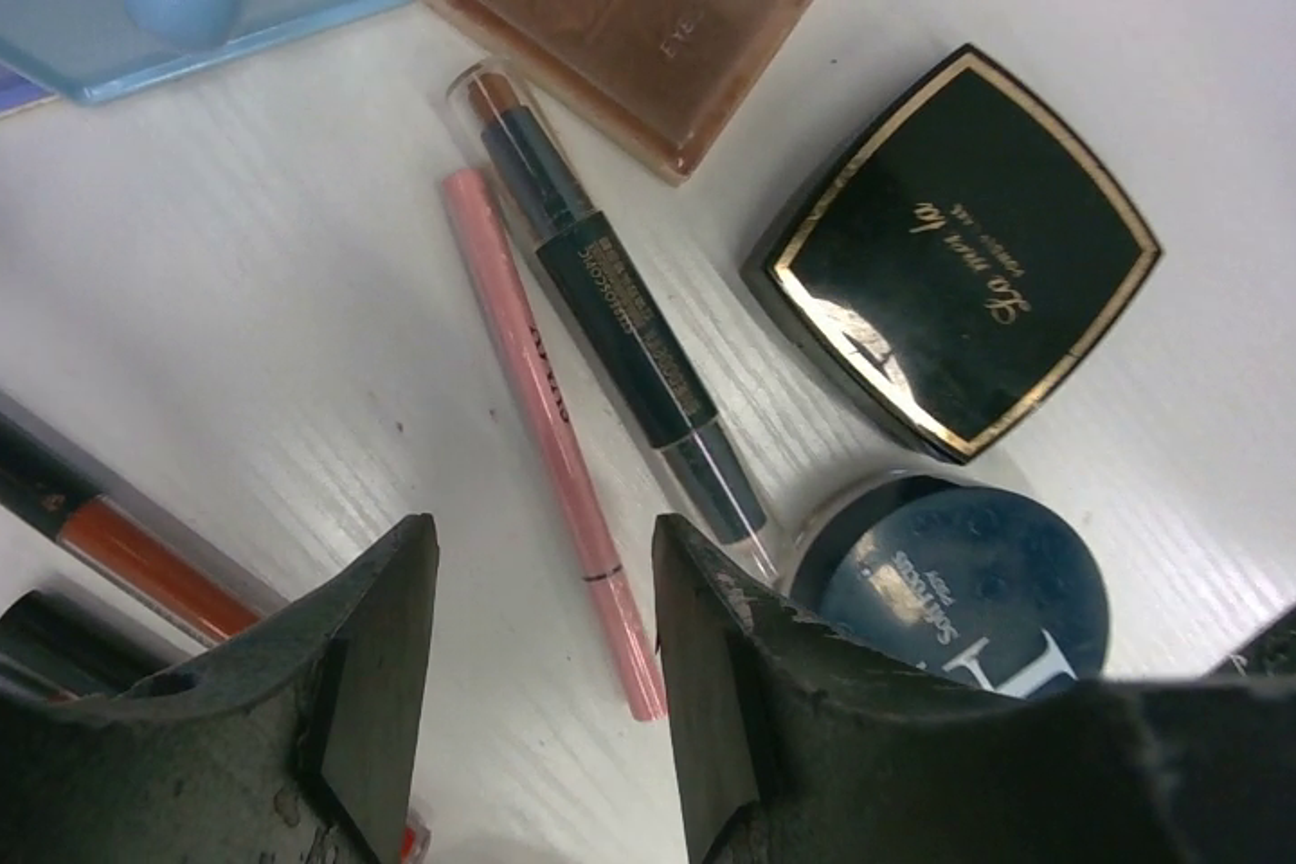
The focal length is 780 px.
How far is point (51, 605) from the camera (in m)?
0.17
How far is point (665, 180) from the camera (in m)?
0.17
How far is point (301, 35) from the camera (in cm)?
16.0
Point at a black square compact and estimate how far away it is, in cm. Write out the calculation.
Location: (947, 269)
Endpoints: (837, 380), (1077, 139)
Span in the image = sqrt((1077 - 837)^2 + (380 - 139)^2) = 340 px
Physical span: about 6.8 cm
Depth = focal length * physical span / span in the image = 780 * 6.8 / 340 = 15.6 cm
